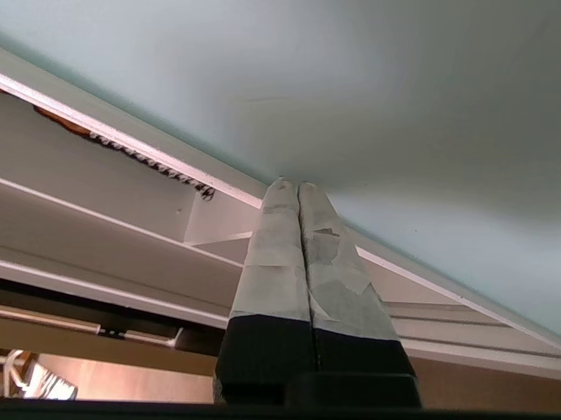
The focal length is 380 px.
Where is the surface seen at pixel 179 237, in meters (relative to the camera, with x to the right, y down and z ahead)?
(-0.185, 0.050, 0.678)

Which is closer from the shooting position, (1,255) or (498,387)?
(1,255)

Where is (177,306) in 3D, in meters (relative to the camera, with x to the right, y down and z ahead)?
(-0.188, 0.175, 0.670)

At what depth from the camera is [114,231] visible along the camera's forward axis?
25.64 inches

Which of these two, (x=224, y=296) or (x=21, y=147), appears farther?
(x=224, y=296)

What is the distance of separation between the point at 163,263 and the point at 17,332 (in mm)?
257

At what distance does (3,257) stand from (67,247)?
3.51 inches

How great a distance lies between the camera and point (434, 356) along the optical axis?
2.443 feet

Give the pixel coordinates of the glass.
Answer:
[439,117]

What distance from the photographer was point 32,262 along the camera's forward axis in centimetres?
55.7

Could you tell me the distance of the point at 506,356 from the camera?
0.657m

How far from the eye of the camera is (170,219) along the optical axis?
66.5 centimetres

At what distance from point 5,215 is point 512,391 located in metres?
0.879

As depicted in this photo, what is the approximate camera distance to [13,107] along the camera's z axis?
54.4cm

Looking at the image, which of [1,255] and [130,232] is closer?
[1,255]

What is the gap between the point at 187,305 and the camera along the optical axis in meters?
0.681

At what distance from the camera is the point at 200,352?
0.804m

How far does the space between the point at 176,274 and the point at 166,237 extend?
0.078 m
